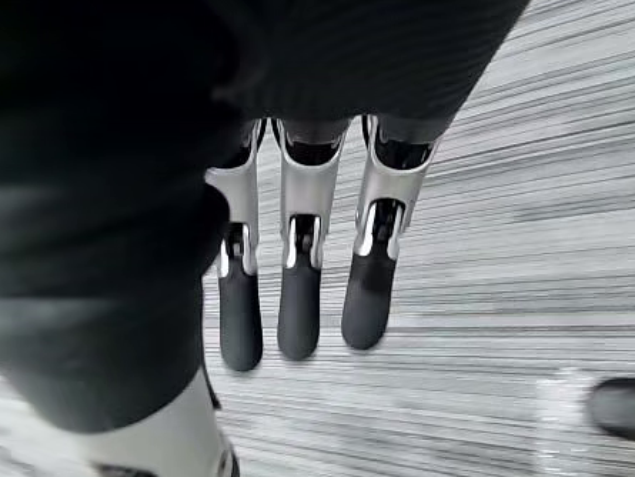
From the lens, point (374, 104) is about 101 millimeters away.
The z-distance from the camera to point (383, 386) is 636 millimeters.
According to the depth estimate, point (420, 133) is 120 millimeters from the camera.
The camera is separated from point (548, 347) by 547 millimeters.
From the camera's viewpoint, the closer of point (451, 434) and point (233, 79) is point (233, 79).
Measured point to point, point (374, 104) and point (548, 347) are 546 millimeters apart.
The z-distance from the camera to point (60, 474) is 967 millimeters.
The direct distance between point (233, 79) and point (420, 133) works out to 69 millimeters.
